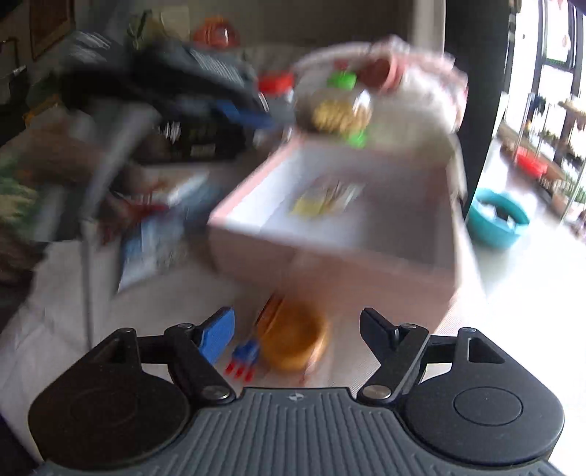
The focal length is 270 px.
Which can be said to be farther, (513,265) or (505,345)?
(513,265)

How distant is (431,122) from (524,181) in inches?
87.24

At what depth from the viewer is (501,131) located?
2.38 m

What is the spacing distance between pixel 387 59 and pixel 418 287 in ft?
1.12

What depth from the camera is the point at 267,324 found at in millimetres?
201

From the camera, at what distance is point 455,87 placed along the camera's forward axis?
1.272 ft

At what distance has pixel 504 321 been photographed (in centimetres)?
78.5

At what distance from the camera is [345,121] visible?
0.32 meters

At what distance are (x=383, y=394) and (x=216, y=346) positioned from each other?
73 millimetres

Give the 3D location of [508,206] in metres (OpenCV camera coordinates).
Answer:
(1.144, -0.211, 1.121)

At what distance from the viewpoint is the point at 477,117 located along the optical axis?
2.427 feet

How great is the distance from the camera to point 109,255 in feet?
0.96

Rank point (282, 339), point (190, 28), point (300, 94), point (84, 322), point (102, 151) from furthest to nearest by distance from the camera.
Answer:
point (190, 28) > point (300, 94) > point (84, 322) > point (282, 339) > point (102, 151)

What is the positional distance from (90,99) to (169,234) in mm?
195

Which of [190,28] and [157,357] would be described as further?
[190,28]

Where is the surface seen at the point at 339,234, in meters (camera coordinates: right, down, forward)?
(0.048, -0.013, 0.294)

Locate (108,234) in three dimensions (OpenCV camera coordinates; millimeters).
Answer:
(-255, -16, 311)

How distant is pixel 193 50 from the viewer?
12.2cm

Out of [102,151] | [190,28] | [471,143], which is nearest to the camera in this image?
[102,151]

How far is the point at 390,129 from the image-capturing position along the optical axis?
36.6 cm

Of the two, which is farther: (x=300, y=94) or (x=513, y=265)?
(x=513, y=265)

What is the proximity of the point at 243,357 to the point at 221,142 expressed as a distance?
36.0 centimetres

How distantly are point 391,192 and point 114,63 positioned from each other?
32.2 cm
